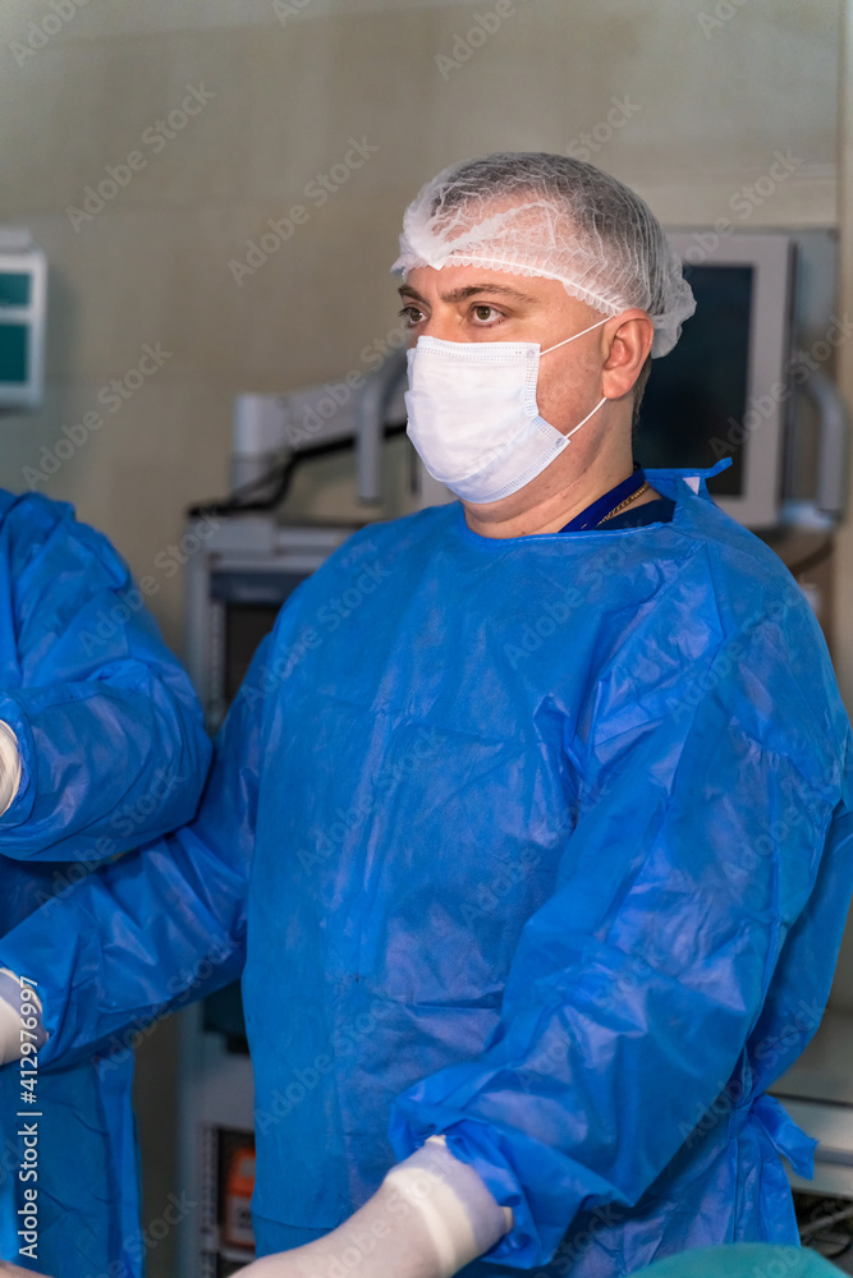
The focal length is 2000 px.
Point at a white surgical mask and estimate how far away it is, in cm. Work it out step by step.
Pixel: (482, 413)
Opposite edges: (449, 341), (516, 490)
Size in pixels = √((516 − 449)² + (490 − 341)²) = 163 px
True size ≈ 13.6 cm
Distance = focal length × true size / size in pixels = 2000 × 13.6 / 163 = 166.9 cm
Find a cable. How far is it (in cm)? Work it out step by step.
Pixel: (279, 478)
Opposite edges: (189, 516), (404, 422)
Size in pixels = √((404 − 189)² + (516 − 422)²) = 235 px
True size ≈ 30.3 cm
Distance = focal length × true size / size in pixels = 2000 × 30.3 / 235 = 257.9 cm
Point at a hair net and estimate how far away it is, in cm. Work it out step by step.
Pixel: (550, 233)
Opposite edges: (420, 192), (688, 284)
Size in pixels = √((688 − 420)² + (284 − 192)²) = 283 px
True size ≈ 23.7 cm
Distance = focal length × true size / size in pixels = 2000 × 23.7 / 283 = 167.5 cm
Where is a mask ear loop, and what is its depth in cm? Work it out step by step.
Pixel: (563, 344)
Opposite edges: (579, 428), (583, 329)
Size in pixels = √((583 − 579)² + (428 − 329)²) = 99 px
True size ≈ 8.4 cm
Distance = focal length × true size / size in pixels = 2000 × 8.4 / 99 = 169.7 cm
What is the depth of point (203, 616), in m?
2.477
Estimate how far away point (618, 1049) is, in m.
1.411
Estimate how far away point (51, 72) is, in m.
2.908
